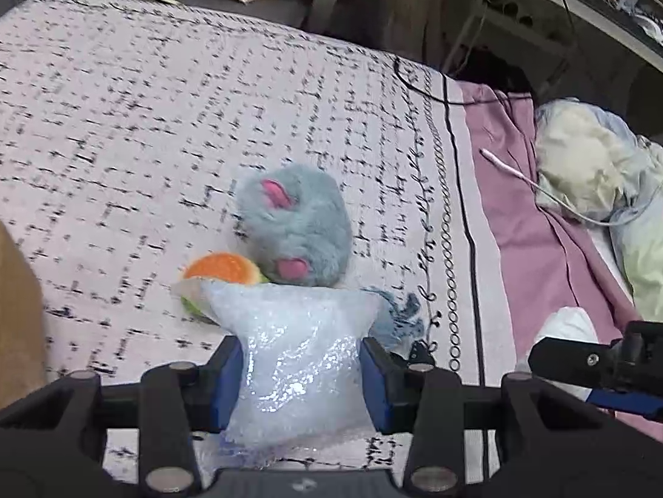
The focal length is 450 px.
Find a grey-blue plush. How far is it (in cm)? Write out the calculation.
Pixel: (295, 219)
Opposite edges: (247, 240), (347, 216)
Apparent span = sqrt((347 - 247)^2 + (240 - 216)^2) = 103 px
Physical span: about 7.4 cm
Depth = focal length * physical span / apparent span = 450 * 7.4 / 103 = 32.3 cm
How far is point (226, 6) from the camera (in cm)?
69.9
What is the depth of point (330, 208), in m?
0.32
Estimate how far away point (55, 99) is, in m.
0.43
